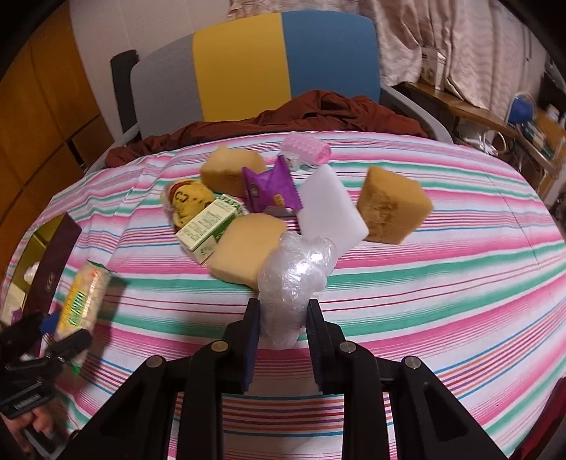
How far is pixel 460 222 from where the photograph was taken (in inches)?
7.86

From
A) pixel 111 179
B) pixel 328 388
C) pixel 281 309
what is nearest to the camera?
pixel 328 388

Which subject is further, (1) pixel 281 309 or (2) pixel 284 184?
(2) pixel 284 184

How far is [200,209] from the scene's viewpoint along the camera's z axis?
0.211 metres

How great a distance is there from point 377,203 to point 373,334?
0.101 m

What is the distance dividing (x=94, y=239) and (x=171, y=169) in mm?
176

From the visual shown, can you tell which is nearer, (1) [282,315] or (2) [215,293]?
(1) [282,315]

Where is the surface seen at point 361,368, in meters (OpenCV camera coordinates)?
(0.027, 0.042, 0.063)

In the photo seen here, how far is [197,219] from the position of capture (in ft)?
0.654

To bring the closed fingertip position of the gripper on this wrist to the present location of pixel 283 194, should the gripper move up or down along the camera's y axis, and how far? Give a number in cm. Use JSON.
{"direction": "up", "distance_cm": 8.6}

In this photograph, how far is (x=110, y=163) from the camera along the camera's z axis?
438mm

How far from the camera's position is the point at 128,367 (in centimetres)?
13.8

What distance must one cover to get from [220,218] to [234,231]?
2.7 cm

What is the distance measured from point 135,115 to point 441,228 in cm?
127.4

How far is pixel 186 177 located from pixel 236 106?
0.611 meters

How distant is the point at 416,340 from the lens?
0.447 ft

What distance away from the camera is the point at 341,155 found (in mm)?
291

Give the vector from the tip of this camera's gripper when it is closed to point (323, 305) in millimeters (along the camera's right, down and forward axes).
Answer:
(32, 10, 39)

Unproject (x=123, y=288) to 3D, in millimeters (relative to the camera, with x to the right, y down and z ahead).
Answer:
(-174, 45, 191)

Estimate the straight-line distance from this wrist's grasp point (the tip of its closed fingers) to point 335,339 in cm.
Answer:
5.1

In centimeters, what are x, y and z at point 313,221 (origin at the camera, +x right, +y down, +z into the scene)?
(2.8, -2.3, 19.3)

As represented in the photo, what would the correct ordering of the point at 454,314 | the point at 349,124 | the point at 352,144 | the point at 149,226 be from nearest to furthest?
the point at 454,314
the point at 149,226
the point at 352,144
the point at 349,124

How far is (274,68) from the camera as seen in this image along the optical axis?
0.604 meters

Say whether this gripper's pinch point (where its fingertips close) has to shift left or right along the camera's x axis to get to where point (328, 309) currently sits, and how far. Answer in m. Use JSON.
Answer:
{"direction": "right", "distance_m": 0.036}

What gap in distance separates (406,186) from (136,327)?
10.70 inches

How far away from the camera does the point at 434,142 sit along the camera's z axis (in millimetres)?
316
